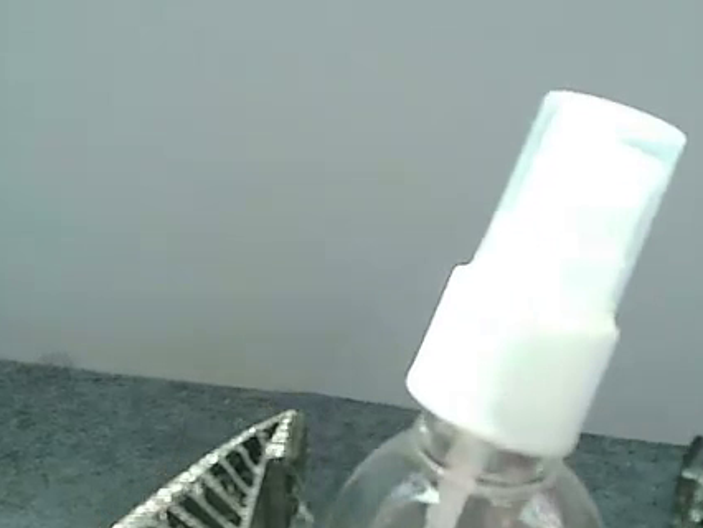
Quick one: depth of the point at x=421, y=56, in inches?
Around 9 inches.
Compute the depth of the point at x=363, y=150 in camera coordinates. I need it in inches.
10 inches.
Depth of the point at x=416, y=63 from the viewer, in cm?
Roughly 23 centimetres from the viewpoint.
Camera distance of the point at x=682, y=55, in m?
Close to 0.22 metres.
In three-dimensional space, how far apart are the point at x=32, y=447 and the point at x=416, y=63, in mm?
Just about 181 millimetres.
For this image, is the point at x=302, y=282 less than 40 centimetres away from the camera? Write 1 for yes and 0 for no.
1
